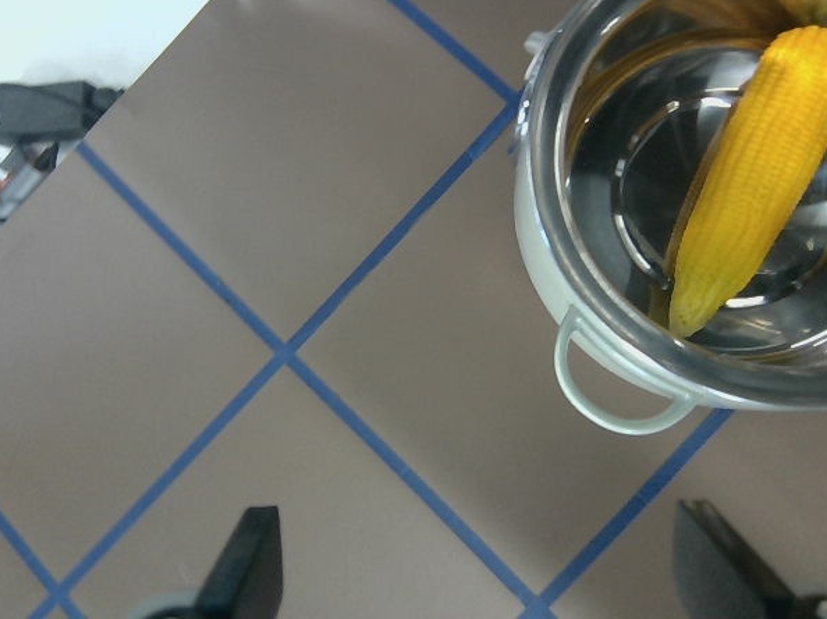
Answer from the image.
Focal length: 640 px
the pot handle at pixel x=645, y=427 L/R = Right.
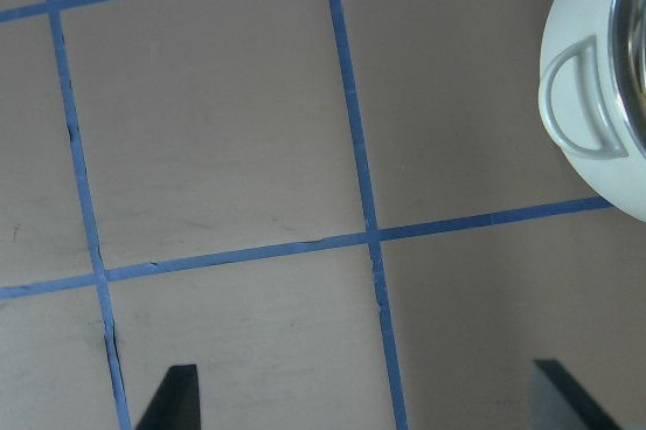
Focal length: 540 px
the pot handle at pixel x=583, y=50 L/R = Right.
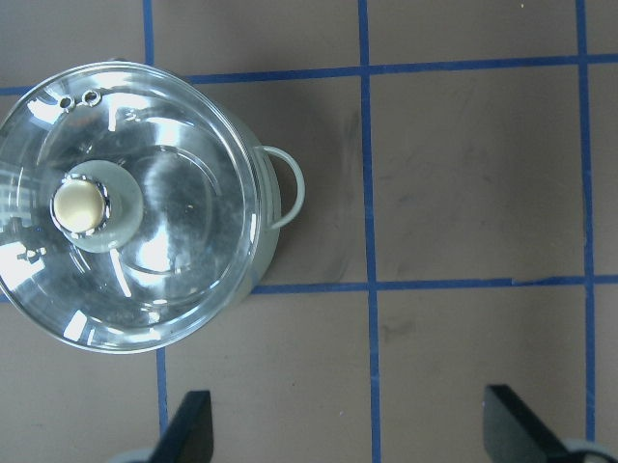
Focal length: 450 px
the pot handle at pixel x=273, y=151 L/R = Left.
